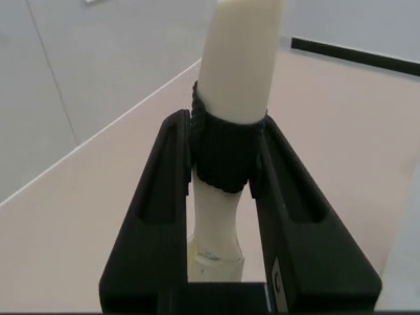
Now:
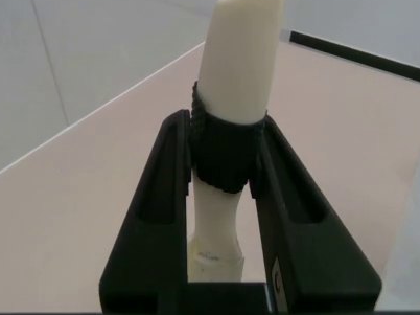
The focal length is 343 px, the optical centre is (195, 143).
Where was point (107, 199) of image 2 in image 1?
[117, 211]
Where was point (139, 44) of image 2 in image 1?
[140, 63]
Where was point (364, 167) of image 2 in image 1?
[364, 167]
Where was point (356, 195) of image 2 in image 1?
[358, 193]
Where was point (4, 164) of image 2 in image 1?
[20, 184]
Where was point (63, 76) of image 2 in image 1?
[70, 99]
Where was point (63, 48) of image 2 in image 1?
[68, 73]
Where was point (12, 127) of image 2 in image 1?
[25, 148]
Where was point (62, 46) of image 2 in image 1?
[67, 71]
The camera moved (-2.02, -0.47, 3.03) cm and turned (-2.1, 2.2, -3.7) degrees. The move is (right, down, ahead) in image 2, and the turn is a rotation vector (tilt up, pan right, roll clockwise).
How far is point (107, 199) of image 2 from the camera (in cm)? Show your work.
Same point in image 1: (117, 211)
Lens distortion: small
Corrected for the turn = (117, 211) rotated by (2.1, -2.2, 3.7) degrees = (100, 193)
Disparity in x = 100 - 107 = -7 px, too small to triangulate
Estimated depth ≈ 57.9 cm
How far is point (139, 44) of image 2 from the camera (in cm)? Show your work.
Same point in image 1: (140, 63)
Lens distortion: small
Corrected for the turn = (140, 63) rotated by (2.1, -2.2, 3.7) degrees = (132, 45)
Disparity in x = 132 - 139 = -7 px, too small to triangulate
Estimated depth ≈ 69.4 cm
